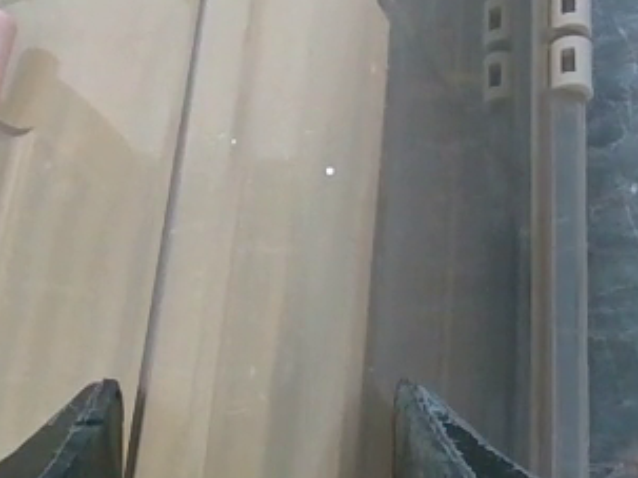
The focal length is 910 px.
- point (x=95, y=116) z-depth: 21.1 cm
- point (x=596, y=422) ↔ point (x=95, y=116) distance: 20.4 cm
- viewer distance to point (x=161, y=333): 16.5 cm
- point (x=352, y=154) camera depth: 17.1 cm
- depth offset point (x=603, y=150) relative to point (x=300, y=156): 18.5 cm
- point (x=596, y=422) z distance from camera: 31.7 cm
